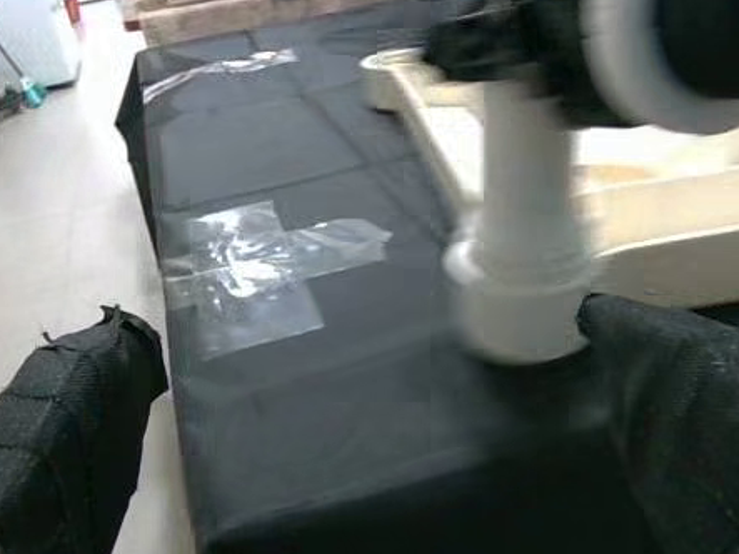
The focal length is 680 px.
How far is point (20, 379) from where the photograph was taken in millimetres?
78

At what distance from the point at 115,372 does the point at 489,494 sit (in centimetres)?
19.0

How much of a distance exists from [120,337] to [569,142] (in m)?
0.185

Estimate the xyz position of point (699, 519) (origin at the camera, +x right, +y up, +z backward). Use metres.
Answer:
(0.037, -0.027, -0.079)

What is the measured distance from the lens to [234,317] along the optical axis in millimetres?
335

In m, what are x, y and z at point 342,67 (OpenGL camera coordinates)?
(-0.028, 0.218, -0.707)

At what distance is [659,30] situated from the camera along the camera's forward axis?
6.08 inches

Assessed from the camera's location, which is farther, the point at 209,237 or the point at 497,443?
the point at 209,237

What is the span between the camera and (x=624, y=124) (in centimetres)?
18.5

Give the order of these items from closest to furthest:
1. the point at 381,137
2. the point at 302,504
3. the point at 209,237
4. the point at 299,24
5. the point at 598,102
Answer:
the point at 598,102
the point at 302,504
the point at 209,237
the point at 381,137
the point at 299,24

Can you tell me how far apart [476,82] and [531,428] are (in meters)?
0.126

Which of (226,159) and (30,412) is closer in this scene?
(30,412)

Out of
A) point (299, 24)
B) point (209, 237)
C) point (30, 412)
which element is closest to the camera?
point (30, 412)

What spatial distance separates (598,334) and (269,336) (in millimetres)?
233

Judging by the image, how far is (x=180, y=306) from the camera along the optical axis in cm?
35.0

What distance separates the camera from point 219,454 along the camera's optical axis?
257mm

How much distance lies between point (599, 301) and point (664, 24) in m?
0.083

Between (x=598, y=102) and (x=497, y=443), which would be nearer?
(x=598, y=102)

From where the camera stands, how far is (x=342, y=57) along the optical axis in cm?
74.7

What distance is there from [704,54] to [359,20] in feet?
2.632

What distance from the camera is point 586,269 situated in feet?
0.855

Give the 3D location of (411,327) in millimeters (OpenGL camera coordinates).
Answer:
(19, -24, -313)

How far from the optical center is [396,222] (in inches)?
15.90
